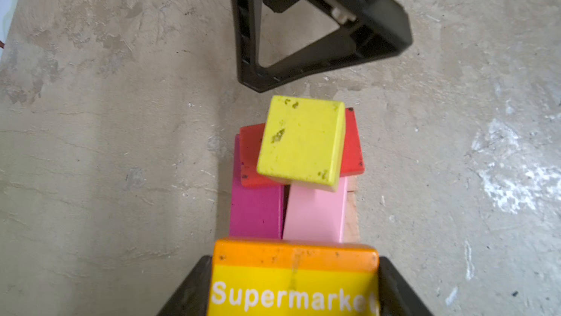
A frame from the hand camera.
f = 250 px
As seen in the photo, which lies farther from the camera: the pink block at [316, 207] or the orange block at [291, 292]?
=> The pink block.
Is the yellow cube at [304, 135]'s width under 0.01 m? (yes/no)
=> No.
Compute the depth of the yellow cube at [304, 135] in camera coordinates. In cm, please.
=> 9.4 cm.
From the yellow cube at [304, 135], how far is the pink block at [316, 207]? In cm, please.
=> 4.8 cm.
